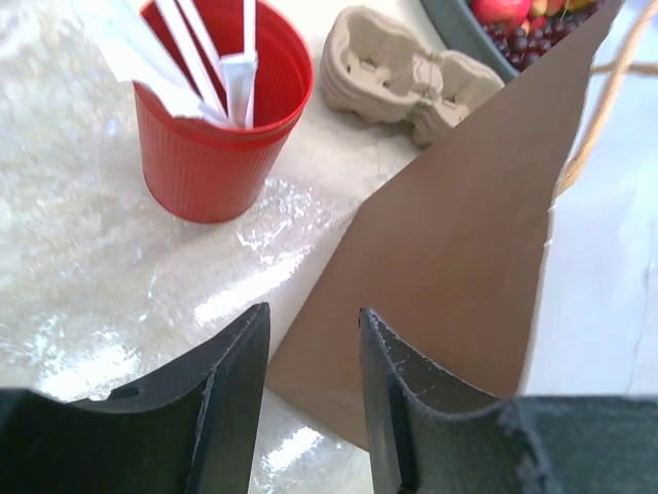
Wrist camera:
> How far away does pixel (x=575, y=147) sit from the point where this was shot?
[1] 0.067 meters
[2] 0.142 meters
2
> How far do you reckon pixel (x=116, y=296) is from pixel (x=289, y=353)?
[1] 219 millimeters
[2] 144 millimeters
2
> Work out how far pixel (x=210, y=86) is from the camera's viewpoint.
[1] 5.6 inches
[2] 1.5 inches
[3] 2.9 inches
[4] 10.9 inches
4
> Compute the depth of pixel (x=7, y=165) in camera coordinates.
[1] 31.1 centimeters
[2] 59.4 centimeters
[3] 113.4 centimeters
1
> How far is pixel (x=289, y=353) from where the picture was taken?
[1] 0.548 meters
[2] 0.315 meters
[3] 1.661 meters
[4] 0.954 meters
2
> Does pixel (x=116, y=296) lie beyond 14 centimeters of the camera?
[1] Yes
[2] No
1
